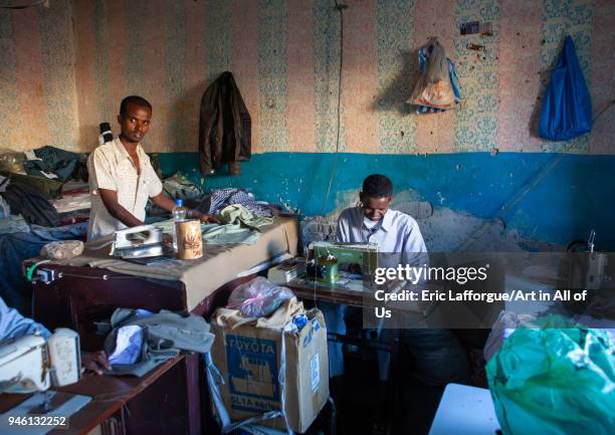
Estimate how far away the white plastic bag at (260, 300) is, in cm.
233.2
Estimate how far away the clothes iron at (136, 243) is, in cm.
228.5
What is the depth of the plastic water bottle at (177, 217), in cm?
268.2
